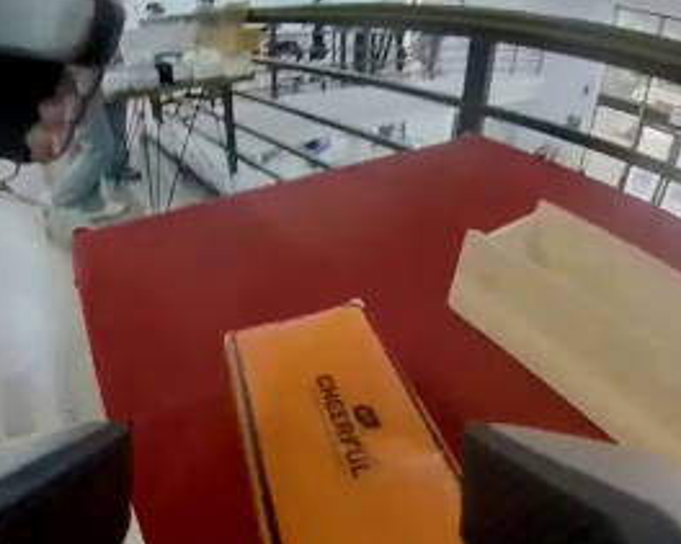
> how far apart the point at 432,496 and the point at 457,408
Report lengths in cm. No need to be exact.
It comes to 13cm.
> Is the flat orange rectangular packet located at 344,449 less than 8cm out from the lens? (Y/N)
N.
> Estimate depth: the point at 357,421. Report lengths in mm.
The depth is 185mm.
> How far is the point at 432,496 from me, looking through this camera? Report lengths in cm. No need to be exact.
I'd estimate 16cm.
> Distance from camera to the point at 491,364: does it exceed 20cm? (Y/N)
Y.
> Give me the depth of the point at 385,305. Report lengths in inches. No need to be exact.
15in from the camera.
